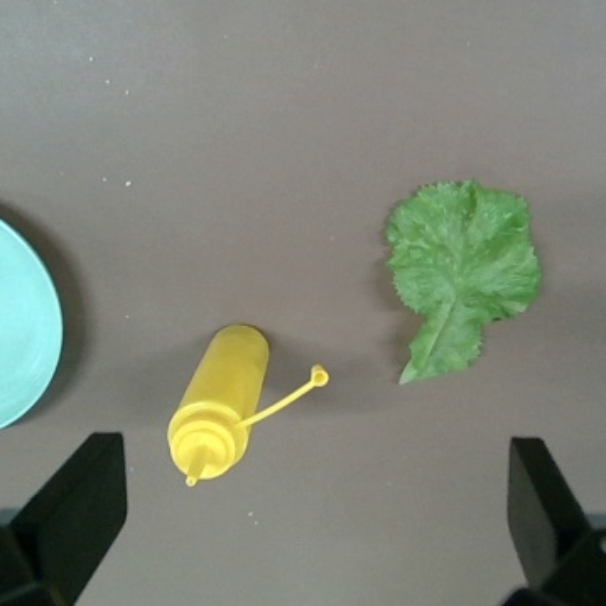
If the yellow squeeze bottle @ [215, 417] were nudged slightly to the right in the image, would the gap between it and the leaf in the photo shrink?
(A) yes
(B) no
(A) yes
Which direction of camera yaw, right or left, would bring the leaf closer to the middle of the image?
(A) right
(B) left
(A) right
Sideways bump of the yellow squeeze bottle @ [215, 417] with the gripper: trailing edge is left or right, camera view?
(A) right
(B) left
(A) right
